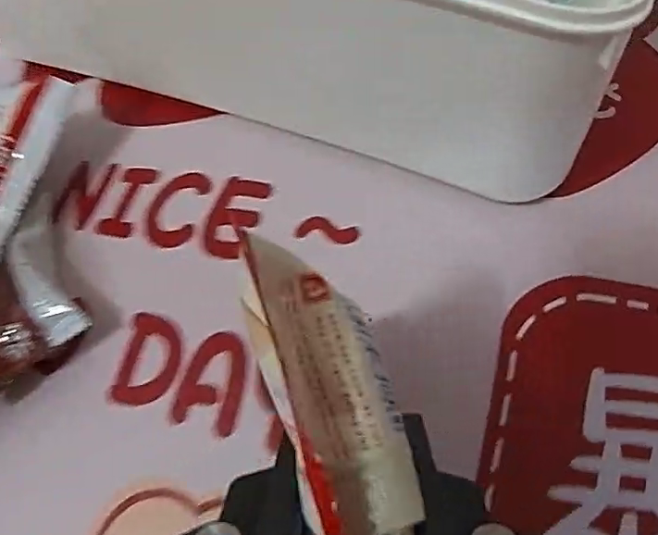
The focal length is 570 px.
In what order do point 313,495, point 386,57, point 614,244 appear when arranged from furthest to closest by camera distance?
1. point 614,244
2. point 386,57
3. point 313,495

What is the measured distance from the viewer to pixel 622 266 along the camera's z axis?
0.534ft

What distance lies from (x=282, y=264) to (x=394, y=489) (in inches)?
1.92

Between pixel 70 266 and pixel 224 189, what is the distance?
0.210 ft

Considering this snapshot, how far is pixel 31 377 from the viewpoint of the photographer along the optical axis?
0.576 feet

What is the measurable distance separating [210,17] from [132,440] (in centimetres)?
13.0

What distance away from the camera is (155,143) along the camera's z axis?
8.41 inches

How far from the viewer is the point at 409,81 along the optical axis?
0.468 feet

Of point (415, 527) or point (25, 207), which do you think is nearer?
point (415, 527)

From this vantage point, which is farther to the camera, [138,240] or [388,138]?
[138,240]

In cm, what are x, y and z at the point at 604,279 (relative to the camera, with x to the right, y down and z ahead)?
(8.6, 0.4, 16.2)

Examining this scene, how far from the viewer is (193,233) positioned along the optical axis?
19.1 centimetres

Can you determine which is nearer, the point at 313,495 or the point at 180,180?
the point at 313,495

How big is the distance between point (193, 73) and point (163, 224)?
0.056 meters

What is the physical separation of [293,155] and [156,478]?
119mm

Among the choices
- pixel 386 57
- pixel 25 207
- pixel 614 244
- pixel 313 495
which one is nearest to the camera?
pixel 313 495

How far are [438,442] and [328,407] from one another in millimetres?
64

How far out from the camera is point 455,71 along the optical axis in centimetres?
12.9

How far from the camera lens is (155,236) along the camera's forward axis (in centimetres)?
19.3

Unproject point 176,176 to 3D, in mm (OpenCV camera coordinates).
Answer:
(-57, -34, 204)

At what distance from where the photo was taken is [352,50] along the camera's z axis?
0.464ft

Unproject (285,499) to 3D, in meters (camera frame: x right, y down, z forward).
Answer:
(-0.008, 0.039, 0.091)

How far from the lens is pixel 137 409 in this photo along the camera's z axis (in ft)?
0.542
